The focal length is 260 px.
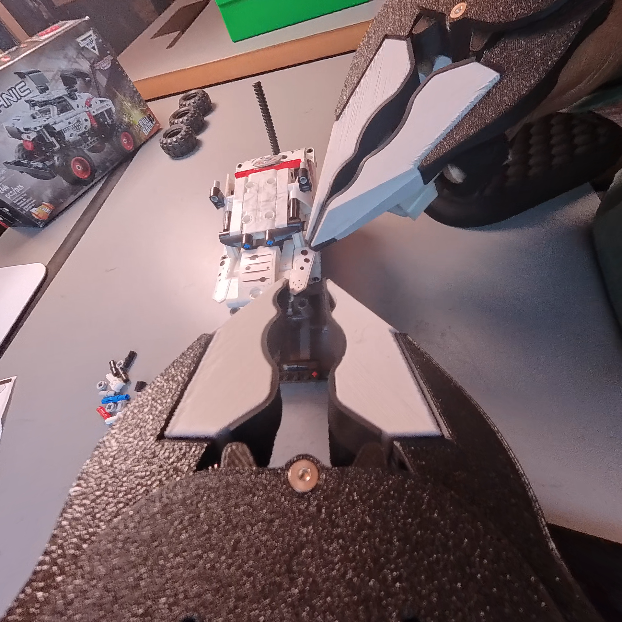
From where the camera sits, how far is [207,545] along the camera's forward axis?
43 mm

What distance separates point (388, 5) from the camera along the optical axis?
12.8cm

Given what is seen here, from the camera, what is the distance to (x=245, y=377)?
7.9 centimetres

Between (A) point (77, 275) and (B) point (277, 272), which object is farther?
(A) point (77, 275)

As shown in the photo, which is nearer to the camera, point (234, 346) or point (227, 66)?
point (234, 346)

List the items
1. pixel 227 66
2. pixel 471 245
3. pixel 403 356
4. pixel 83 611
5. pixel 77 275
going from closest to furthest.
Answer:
pixel 83 611
pixel 403 356
pixel 471 245
pixel 77 275
pixel 227 66

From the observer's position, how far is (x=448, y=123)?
0.353ft

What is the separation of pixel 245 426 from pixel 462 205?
25.0cm

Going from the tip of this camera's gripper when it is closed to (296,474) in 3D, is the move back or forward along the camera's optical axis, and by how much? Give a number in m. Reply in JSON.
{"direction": "back", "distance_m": 0.099}

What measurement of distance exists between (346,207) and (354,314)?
61 millimetres

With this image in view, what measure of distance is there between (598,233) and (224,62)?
62.5cm

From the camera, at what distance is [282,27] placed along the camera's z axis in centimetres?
49.3

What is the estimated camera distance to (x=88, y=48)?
36.5cm

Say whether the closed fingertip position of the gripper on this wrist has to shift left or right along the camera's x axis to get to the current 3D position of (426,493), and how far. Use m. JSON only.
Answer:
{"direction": "right", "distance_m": 0.022}

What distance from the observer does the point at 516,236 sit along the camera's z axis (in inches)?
8.69

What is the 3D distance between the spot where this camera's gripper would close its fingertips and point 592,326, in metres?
0.194

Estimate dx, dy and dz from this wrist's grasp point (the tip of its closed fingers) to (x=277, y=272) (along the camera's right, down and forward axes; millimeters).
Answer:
(-21, -10, 11)

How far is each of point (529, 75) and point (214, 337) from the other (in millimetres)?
148

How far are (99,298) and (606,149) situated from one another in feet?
1.674

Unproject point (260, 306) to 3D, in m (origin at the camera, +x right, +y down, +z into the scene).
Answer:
(-0.021, -0.002, 0.111)

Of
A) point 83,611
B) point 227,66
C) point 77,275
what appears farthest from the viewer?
point 227,66

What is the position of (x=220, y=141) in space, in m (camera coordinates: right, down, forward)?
(-0.142, -0.266, 0.408)

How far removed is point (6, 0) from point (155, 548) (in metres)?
5.126

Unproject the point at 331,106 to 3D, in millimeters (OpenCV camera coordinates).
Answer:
(31, -304, 387)

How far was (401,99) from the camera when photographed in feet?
0.411

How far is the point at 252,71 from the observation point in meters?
0.493

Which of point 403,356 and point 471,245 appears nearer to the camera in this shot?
point 403,356
